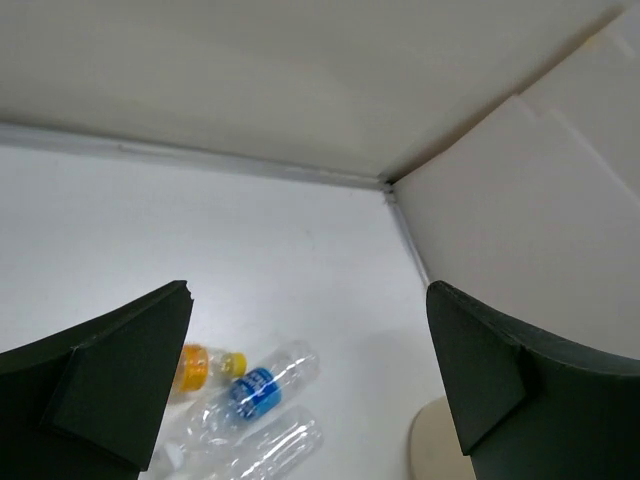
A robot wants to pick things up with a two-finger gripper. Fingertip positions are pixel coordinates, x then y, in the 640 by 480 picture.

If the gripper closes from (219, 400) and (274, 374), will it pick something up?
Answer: Yes

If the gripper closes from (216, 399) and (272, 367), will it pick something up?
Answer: Yes

